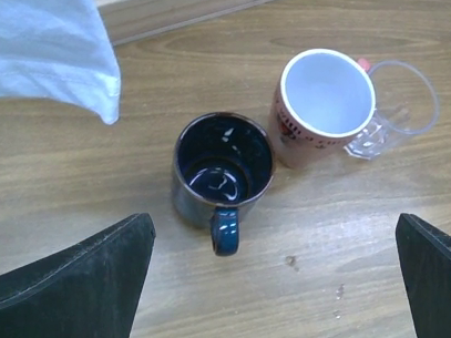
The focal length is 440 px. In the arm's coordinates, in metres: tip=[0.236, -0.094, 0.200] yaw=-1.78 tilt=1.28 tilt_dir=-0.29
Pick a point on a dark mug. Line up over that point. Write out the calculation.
Dark mug: pixel (224, 159)
Spot straight below the gripper: (214, 291)
Gap right in the picture ≈ -0.002 m
Gap up in the picture ≈ 0.095 m
Picture right, in the arm's axes = (cos(yaw), sin(yaw)) = (cos(-1.78), sin(-1.78)) = (-0.208, -0.978)
Picture up, in the arm's axes = (-sin(yaw), cos(yaw)) = (0.978, -0.208)
Move = gap right * picture right + gap up * picture up = -0.002 * (-0.208, -0.978) + 0.095 * (0.978, -0.208) = (0.093, -0.018) m
Target = tip + move = (0.236, -0.094) + (0.093, -0.018) = (0.329, -0.112) m
Distance to move = sqrt(0.093^2 + (-0.018)^2) = 0.095 m
Lined up already (within 0.02 m)? 0.095 >= 0.02, so no
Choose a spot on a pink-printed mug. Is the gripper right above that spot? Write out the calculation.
Pink-printed mug: pixel (325, 93)
Spot straight below the gripper: (214, 291)
Gap right in the picture ≈ 0.065 m
Gap up in the picture ≈ 0.140 m
Picture right, in the arm's axes = (cos(yaw), sin(yaw)) = (cos(-1.78), sin(-1.78)) = (-0.208, -0.978)
Picture up, in the arm's axes = (-sin(yaw), cos(yaw)) = (0.978, -0.208)
Move = gap right * picture right + gap up * picture up = 0.065 * (-0.208, -0.978) + 0.140 * (0.978, -0.208) = (0.123, -0.093) m
Target = tip + move = (0.236, -0.094) + (0.123, -0.093) = (0.359, -0.187) m
Distance to move = sqrt(0.123^2 + (-0.093)^2) = 0.154 m
Lined up (within 0.02 m)? 0.154 >= 0.02, so no
